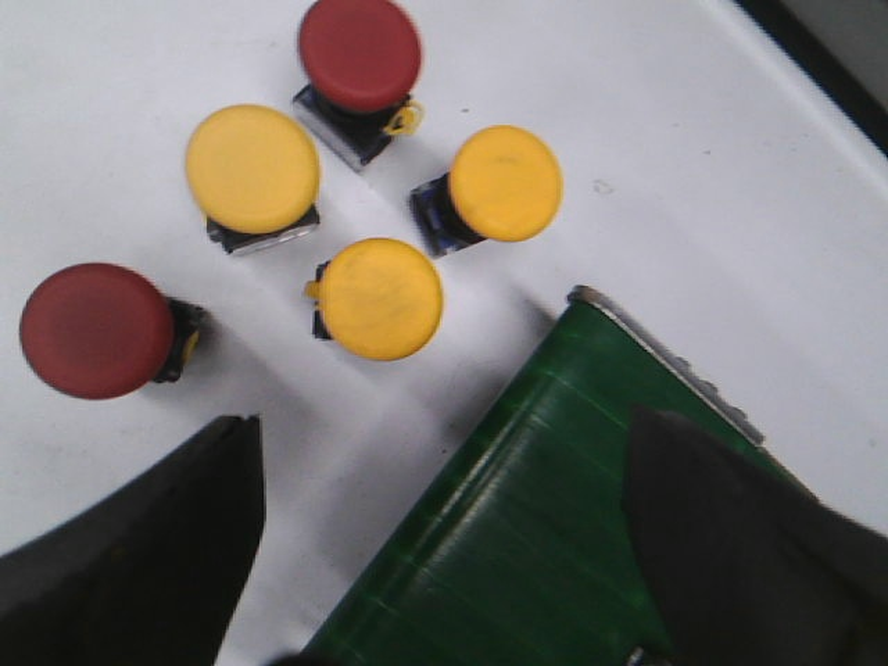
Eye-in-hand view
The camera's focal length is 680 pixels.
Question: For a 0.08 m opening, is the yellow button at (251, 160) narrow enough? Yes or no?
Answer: yes

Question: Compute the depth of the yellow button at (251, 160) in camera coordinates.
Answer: approximately 20.0 cm

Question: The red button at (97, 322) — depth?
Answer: approximately 18.7 cm

